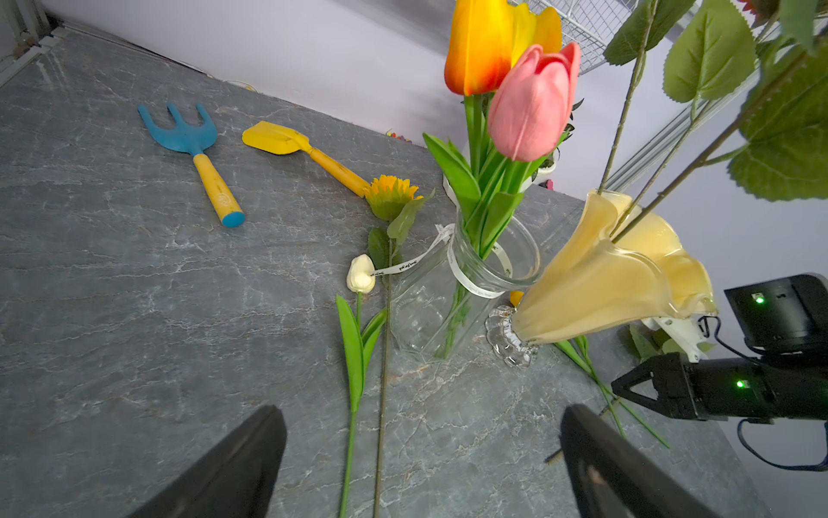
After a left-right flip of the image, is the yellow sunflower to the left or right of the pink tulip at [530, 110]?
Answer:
right
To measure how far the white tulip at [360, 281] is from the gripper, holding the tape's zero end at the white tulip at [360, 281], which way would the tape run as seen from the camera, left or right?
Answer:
right
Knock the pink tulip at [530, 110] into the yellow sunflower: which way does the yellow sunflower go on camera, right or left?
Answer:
left
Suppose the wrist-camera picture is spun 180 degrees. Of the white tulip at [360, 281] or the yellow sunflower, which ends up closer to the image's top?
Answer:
the white tulip
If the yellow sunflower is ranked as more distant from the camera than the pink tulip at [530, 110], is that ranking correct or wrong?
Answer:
correct
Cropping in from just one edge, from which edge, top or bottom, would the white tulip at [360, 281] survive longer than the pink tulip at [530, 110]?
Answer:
top
